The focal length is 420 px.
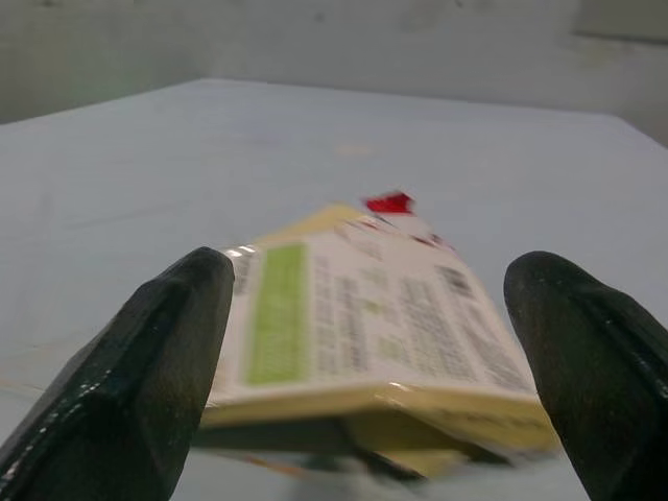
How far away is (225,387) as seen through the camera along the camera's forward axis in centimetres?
14.7

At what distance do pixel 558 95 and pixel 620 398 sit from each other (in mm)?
969

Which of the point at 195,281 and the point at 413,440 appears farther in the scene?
the point at 413,440

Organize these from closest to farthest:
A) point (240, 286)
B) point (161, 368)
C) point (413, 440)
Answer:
1. point (161, 368)
2. point (413, 440)
3. point (240, 286)

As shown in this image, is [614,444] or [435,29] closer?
[614,444]

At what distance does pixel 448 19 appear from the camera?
2.750 feet

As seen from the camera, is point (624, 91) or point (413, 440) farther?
point (624, 91)

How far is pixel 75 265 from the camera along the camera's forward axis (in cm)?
23.6

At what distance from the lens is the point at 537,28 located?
2.782ft

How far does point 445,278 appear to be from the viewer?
0.707 ft

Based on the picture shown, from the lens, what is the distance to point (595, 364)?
7.0 cm

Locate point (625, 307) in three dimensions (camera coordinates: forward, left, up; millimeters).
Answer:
(71, -49, -11)

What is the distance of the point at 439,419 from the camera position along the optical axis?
0.139 m

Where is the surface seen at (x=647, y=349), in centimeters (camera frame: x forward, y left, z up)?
(6.3, -4.7, -1.6)

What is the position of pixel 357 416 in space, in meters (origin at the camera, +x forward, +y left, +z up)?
(0.148, -0.008, -0.061)

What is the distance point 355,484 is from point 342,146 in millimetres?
390

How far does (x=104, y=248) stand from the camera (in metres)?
0.253

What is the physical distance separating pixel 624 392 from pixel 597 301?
0.053 ft

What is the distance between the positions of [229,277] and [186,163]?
32.3cm

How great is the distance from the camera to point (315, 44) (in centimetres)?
84.9

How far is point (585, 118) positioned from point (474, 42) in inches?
10.87

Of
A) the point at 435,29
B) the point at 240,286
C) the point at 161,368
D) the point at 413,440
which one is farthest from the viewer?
the point at 435,29

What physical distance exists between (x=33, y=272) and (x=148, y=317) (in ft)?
0.683
